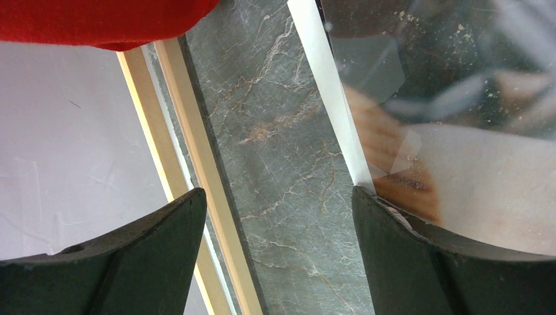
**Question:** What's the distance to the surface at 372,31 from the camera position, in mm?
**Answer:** 118 millimetres

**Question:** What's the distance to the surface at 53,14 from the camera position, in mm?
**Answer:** 70 millimetres

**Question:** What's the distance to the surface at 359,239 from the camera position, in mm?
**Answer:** 137 millimetres

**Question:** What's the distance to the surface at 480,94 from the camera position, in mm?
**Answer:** 101 millimetres

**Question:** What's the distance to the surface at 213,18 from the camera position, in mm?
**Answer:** 177 millimetres

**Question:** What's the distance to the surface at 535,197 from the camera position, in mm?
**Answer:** 100 millimetres

